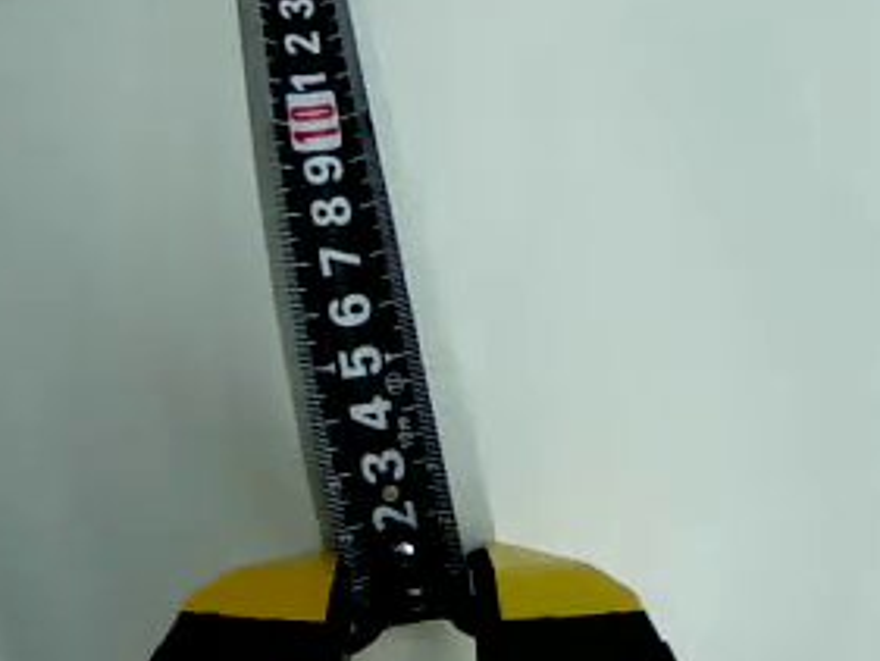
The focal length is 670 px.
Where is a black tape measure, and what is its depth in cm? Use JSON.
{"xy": [346, 305], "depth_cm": 12.6}
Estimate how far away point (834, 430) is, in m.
0.127
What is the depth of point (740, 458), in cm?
12.8
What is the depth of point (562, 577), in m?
0.092
